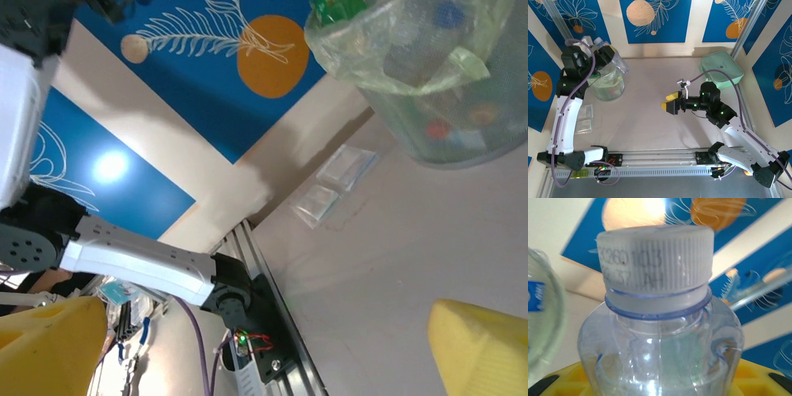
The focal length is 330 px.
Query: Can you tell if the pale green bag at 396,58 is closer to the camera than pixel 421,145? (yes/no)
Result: Yes
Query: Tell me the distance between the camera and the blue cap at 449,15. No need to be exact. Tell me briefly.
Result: About 32cm from the camera.
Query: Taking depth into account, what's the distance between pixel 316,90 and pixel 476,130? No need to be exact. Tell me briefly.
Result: Around 37cm.
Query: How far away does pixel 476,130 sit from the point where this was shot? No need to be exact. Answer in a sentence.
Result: Its depth is about 43cm.
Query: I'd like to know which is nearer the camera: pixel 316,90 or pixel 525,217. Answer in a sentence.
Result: Pixel 525,217 is nearer.
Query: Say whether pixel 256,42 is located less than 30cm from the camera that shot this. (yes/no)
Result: No
